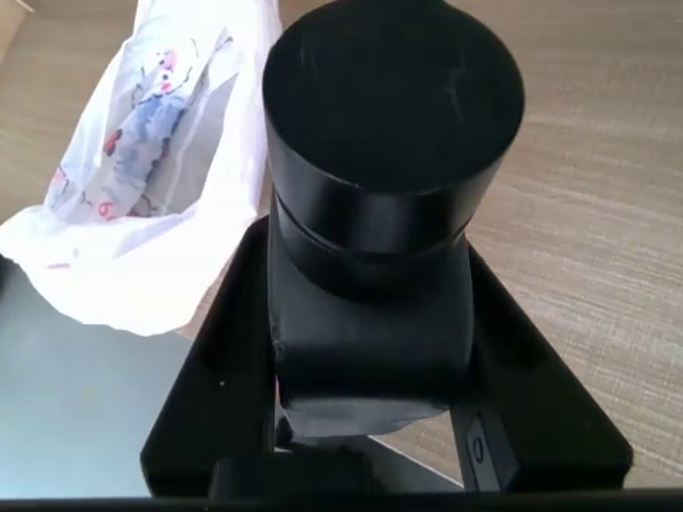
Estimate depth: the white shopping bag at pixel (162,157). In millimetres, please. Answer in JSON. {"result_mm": 486}
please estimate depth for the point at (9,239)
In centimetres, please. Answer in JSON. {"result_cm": 35.8}
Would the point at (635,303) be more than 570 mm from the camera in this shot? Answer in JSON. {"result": false}
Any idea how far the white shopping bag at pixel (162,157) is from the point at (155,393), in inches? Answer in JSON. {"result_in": 33.4}
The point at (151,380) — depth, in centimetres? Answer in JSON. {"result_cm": 115.7}
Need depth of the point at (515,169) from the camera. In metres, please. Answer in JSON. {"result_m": 0.330}
